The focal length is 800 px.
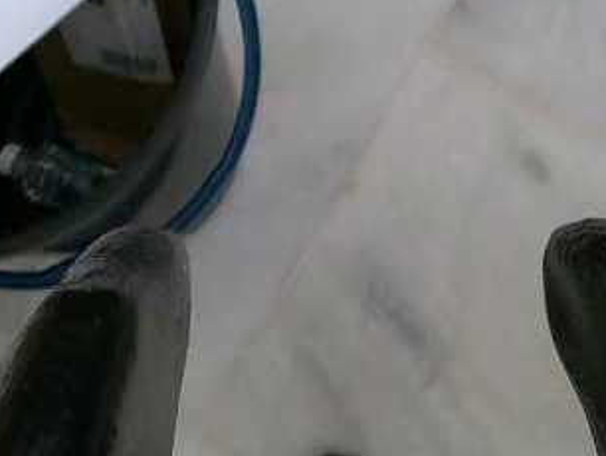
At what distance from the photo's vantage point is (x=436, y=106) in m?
0.689

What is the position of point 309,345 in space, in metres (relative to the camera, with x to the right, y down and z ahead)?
(0.004, 0.096, 0.672)

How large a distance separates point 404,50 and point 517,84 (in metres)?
0.099

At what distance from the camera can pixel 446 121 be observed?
0.687 metres

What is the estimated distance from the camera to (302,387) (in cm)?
66.9

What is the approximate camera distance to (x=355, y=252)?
0.678 m

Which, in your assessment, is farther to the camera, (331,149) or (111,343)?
(331,149)

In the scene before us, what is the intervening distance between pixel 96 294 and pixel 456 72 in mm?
653

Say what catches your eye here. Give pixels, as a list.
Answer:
- bin [187, 100]

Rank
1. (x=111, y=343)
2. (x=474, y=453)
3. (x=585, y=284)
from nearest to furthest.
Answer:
(x=111, y=343)
(x=585, y=284)
(x=474, y=453)

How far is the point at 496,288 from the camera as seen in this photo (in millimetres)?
668

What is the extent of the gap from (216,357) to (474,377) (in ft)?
0.688

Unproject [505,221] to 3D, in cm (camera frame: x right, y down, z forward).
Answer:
(16.5, -0.7, 67.5)

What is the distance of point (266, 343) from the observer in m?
0.675

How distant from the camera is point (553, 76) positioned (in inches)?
27.11

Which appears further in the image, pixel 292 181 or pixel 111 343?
pixel 292 181

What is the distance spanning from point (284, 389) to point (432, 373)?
0.397 ft

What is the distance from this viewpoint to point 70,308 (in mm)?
70
